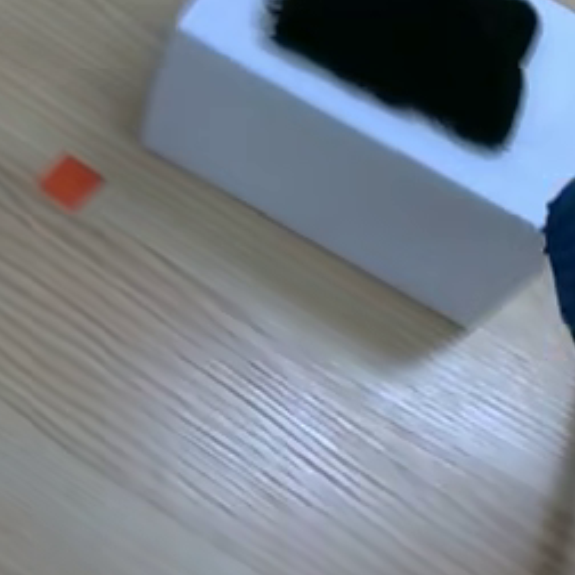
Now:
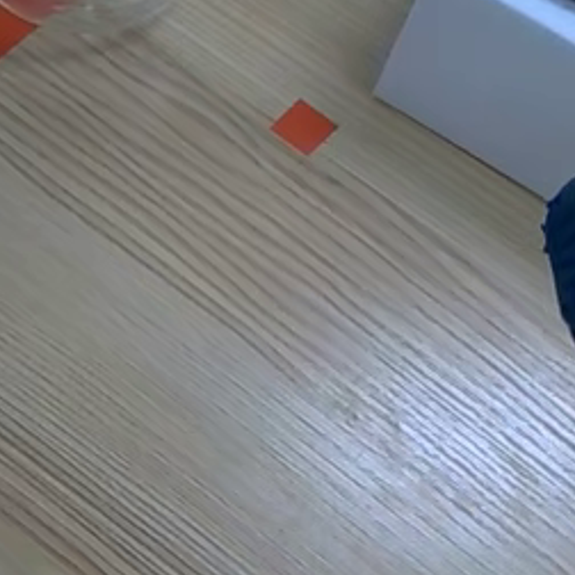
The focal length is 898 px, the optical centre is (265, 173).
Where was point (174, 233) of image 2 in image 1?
out of view
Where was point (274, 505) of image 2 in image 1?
[38, 568]
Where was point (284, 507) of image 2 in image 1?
[47, 569]
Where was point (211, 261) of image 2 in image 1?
out of view
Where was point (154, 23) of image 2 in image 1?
out of view
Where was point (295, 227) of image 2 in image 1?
[61, 285]
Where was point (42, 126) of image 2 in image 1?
out of view
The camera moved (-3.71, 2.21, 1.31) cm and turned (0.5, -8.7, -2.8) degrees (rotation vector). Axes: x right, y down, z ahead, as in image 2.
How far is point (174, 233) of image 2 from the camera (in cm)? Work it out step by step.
In image 1: out of view, so can't triangulate
Depth ~ 31.2 cm
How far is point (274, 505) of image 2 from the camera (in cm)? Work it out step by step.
In image 1: (38, 568)
Lens distortion: small
Corrected for the turn = (38, 568) rotated by (-0.5, 8.7, 2.8) degrees = (160, 558)
Parallax in x = 160 - 274 = -114 px
Pixels from centre = 160 - 265 = -105 px
Depth = (focal length * move right - pixels from centre * move ahead) / parallax = (898 * (-3.71) - (-105) * 1.31) / (-114) = (-3331.58 - (-137.55)) / (-114) = -3194.03 / (-114) = 28.0 cm
